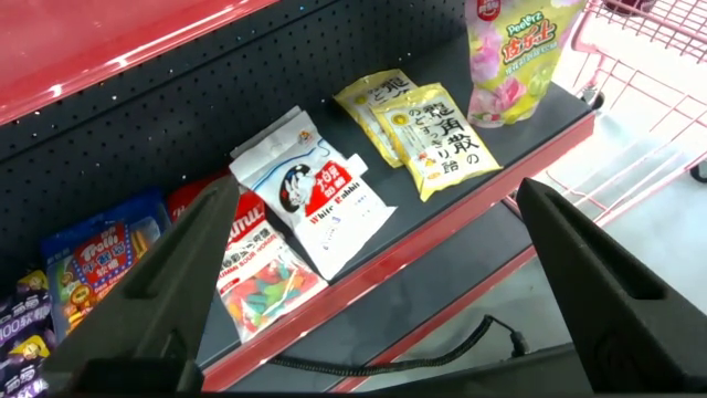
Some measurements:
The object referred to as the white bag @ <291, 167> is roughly 8.6 inches long.
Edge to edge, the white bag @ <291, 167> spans 4.8 inches.
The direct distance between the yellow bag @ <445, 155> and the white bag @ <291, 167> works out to 9.0 inches.
